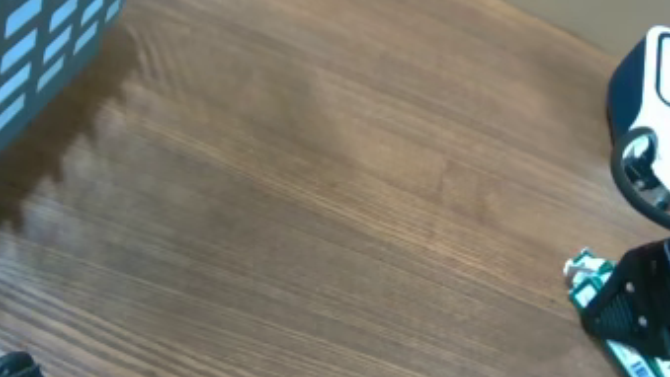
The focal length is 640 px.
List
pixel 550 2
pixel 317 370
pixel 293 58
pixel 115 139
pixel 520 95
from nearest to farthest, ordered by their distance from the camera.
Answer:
pixel 317 370 → pixel 115 139 → pixel 293 58 → pixel 520 95 → pixel 550 2

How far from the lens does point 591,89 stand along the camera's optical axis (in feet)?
2.079

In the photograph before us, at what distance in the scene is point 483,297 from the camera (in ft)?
1.385

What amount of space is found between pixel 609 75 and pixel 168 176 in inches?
19.29

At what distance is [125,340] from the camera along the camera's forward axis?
329mm

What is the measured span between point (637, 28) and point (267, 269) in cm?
51.8

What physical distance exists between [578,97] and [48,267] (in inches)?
19.41

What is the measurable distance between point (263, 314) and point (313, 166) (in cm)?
11.8

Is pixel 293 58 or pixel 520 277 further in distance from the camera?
pixel 293 58

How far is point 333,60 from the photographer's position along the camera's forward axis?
0.521m

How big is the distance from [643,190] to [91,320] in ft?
1.078

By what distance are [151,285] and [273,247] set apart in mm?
75

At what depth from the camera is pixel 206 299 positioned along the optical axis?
358 mm

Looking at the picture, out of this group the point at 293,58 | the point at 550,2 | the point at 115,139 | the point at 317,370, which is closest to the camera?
the point at 317,370

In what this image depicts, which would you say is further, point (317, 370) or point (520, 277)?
point (520, 277)

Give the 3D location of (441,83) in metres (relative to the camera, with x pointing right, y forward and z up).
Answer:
(0.094, 0.553, 0.092)

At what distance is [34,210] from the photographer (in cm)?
35.5

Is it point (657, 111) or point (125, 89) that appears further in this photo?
point (657, 111)

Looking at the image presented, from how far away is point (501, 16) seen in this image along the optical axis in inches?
26.02

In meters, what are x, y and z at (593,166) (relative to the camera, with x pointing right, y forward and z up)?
(0.230, 0.553, 0.019)

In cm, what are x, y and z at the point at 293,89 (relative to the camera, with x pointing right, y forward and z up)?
(-3.0, 48.3, 7.5)

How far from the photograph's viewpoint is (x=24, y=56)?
0.313 meters

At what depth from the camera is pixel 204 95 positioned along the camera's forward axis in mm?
448
